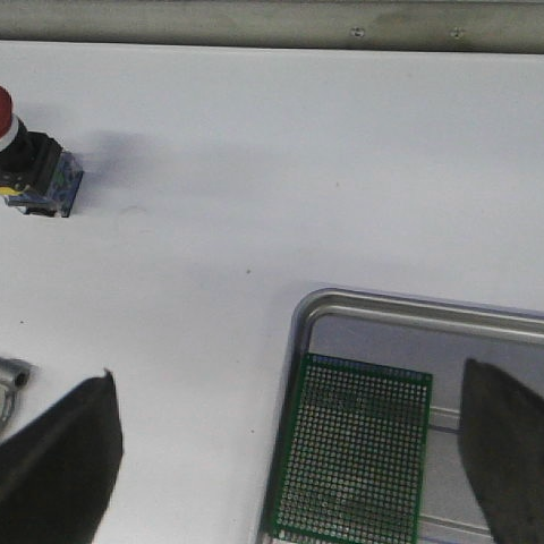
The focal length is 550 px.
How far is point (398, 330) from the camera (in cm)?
26.4
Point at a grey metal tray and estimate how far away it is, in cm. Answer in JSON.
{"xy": [464, 322], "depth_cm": 25.9}
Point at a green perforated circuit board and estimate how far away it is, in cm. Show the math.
Pixel: (356, 448)
Opposite edges: (282, 445), (424, 462)
Apparent span = √((424 - 282)² + (462 - 445)²) = 143 px
Real span ≈ 6.2 cm
Distance = focal length · real span / apparent span = 550 · 6.2 / 143 = 23.8 cm
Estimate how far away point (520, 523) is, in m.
0.092
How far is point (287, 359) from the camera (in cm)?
26.4
